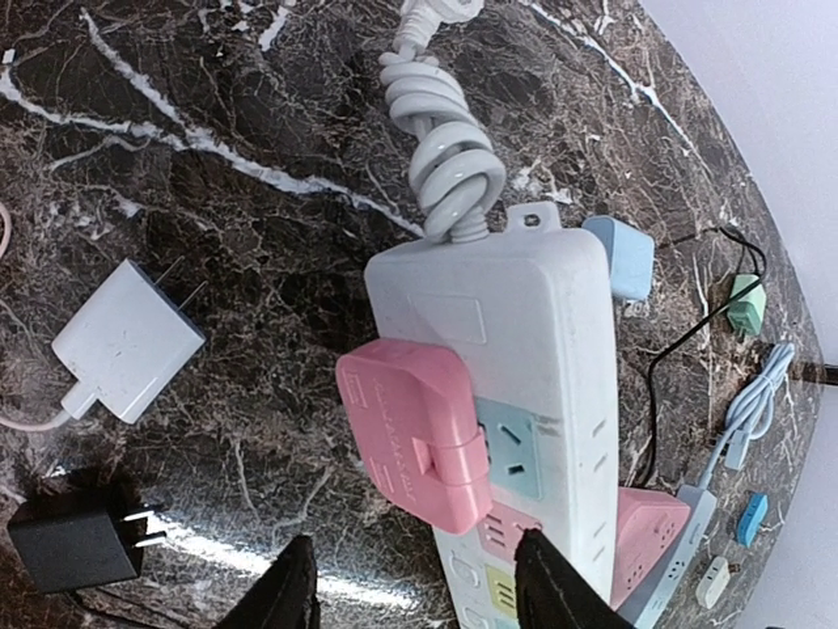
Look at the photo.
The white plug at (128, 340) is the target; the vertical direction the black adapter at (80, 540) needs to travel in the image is up.
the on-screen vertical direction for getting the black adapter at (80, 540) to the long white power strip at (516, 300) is up
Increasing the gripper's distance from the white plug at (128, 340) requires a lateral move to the right.
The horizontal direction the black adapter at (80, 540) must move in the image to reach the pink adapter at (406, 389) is right.
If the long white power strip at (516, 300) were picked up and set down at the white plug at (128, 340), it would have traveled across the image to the left.
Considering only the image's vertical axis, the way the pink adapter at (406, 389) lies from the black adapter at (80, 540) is up.
